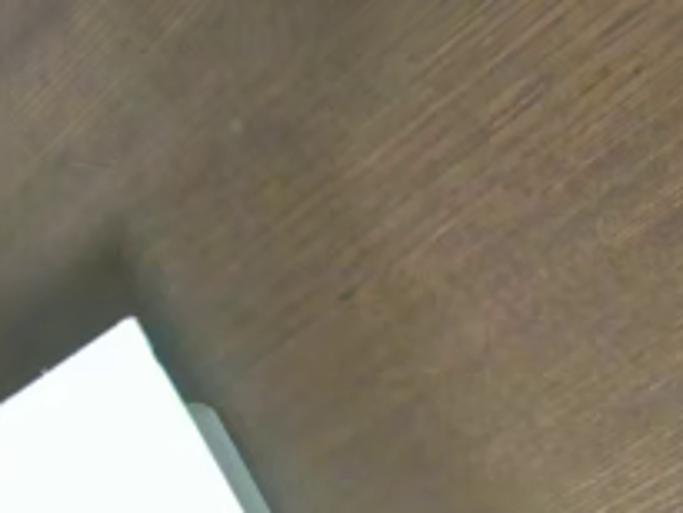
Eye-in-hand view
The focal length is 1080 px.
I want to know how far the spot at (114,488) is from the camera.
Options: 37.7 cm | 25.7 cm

37.7 cm

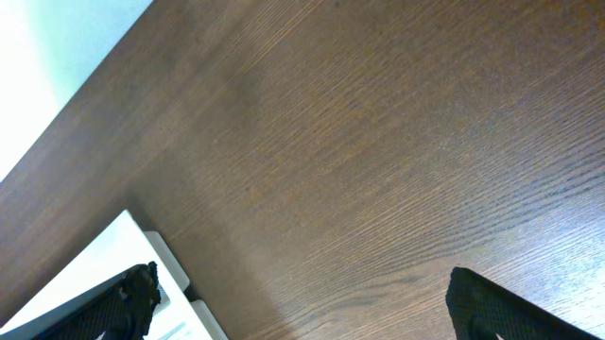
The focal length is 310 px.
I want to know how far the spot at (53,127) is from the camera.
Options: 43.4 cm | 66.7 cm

43.4 cm

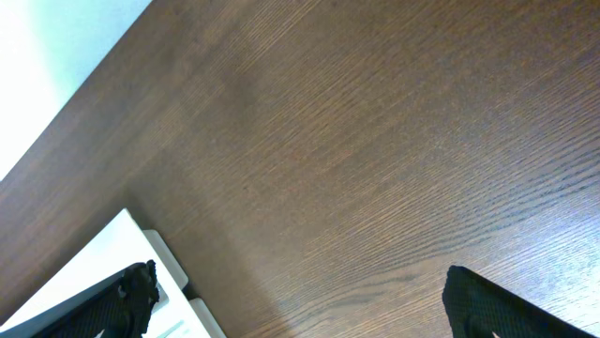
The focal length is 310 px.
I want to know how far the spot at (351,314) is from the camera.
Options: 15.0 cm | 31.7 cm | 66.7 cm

31.7 cm

